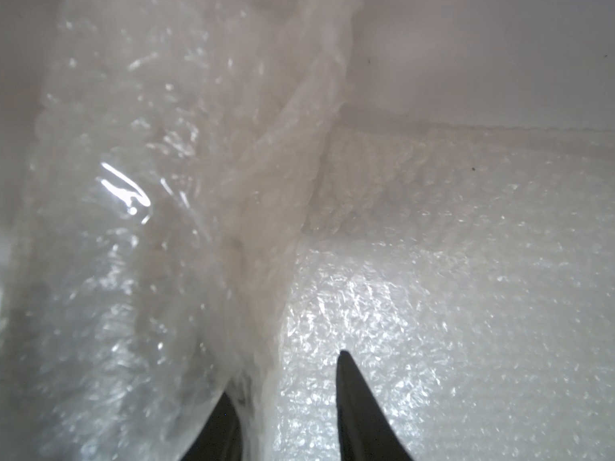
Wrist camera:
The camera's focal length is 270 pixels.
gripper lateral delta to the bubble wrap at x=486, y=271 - Right by 4.3 in.
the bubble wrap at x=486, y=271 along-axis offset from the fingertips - 2.5 in.
